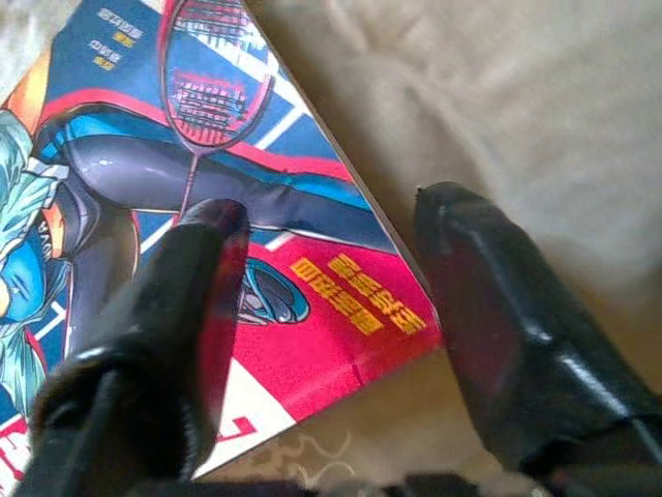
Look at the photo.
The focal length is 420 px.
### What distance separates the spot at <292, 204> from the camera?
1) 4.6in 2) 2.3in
1

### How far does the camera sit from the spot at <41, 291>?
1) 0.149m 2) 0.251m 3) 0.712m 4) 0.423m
1

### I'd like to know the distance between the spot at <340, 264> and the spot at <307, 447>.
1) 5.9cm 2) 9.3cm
1

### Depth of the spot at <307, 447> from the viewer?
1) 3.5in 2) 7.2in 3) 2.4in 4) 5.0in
4

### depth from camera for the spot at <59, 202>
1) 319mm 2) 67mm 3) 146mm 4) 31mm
3

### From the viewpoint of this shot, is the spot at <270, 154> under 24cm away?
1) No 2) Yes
2

